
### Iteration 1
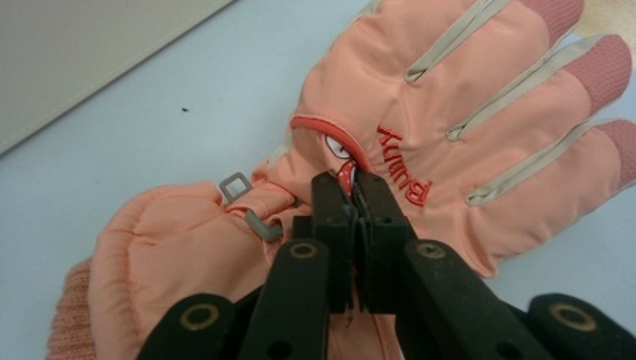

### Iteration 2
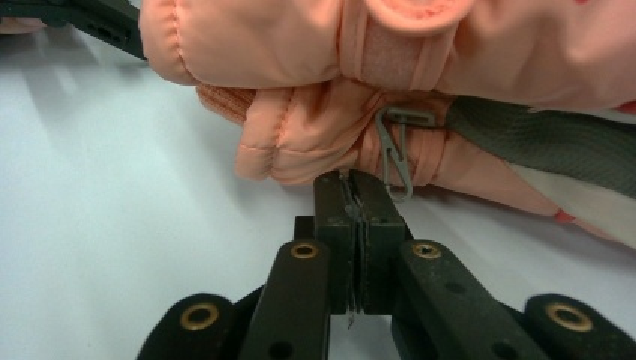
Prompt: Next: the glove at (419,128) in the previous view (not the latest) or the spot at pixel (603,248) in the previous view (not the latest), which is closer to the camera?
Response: glove at (419,128) in the previous view (not the latest)

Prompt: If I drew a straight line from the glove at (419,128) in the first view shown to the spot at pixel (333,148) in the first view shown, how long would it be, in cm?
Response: 3.1

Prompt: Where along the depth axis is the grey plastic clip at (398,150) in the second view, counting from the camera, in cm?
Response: 11.5

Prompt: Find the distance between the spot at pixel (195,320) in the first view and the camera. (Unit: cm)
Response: 5.4

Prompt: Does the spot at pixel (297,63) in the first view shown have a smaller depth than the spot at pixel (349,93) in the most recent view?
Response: No

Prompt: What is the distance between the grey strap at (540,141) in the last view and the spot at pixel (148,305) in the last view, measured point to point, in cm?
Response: 14.0

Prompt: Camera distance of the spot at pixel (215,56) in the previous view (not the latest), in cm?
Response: 16.6

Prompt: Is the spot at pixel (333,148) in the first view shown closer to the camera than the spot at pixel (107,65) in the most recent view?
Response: Yes

